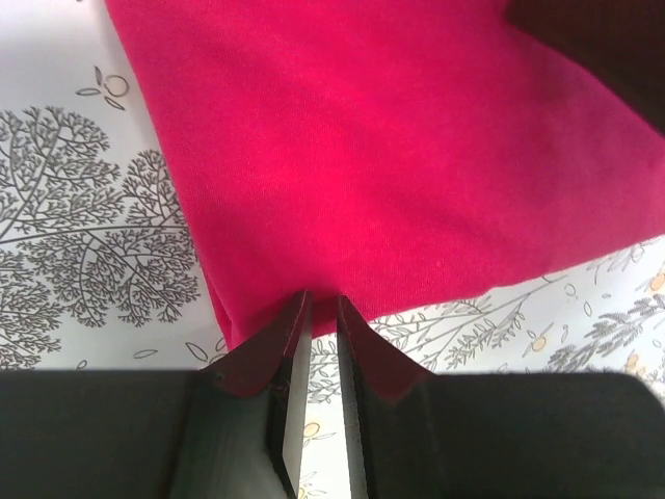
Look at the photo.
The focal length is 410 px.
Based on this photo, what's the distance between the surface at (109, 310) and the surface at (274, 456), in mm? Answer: 89
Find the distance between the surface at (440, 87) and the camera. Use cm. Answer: 13.2
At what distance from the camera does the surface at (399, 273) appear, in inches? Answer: 5.9
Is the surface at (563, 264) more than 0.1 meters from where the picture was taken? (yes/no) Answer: Yes
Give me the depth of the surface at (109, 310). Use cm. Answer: 12.9
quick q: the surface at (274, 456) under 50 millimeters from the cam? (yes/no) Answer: No
